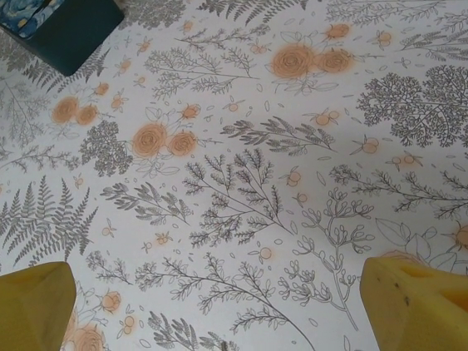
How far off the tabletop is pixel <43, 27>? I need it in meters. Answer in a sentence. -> It's 0.071 meters up.
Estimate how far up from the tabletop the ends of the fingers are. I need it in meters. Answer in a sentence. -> The drop is 0.177 meters.
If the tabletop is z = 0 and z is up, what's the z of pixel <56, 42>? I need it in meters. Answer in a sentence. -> It's 0.049 meters up.
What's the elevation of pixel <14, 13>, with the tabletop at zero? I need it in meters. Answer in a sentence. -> Its height is 0.076 meters.
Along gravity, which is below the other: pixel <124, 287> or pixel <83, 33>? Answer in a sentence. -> Pixel <124, 287> is lower.
